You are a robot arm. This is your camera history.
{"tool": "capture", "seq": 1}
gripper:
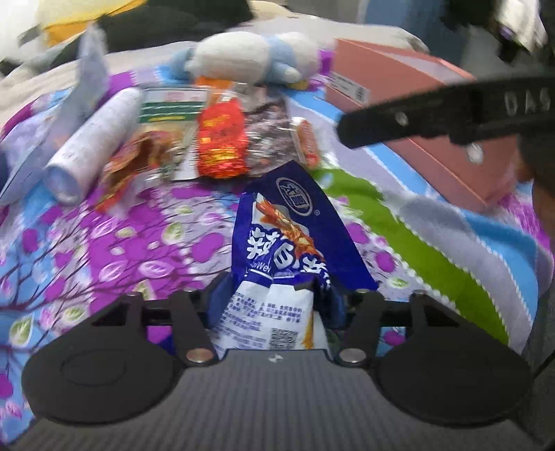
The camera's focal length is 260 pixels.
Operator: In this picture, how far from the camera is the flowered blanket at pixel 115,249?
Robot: 16.9 centimeters.
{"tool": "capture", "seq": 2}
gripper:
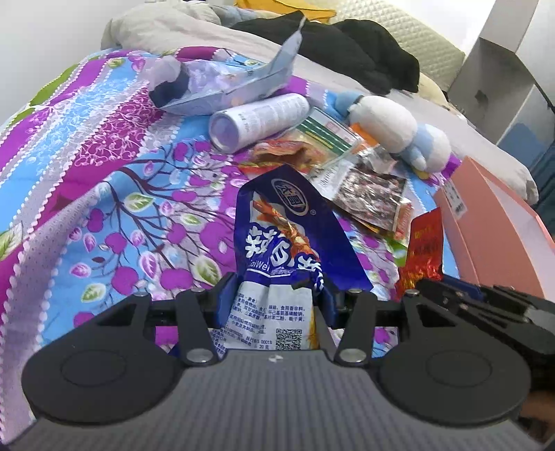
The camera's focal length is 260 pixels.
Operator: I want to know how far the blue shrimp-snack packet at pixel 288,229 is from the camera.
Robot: 15.1 centimeters.
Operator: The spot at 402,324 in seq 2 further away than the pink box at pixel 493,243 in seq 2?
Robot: No.
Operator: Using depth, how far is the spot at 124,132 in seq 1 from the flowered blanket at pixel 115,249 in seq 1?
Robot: 17.5 centimeters.
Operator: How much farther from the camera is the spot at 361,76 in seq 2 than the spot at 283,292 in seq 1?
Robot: 52.6 centimeters.
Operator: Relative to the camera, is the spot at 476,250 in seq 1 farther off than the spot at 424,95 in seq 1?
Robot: Yes.
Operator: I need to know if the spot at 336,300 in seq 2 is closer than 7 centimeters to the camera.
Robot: No.
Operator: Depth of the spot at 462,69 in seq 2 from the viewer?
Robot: 144.3 centimeters.
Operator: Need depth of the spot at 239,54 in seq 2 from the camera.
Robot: 48.6 centimeters.
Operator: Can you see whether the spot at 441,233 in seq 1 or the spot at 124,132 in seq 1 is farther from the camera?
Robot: The spot at 124,132 in seq 1.
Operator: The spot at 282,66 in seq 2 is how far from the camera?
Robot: 33.2 centimeters.
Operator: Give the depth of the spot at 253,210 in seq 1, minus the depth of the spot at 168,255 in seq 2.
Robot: -5.0 centimeters.
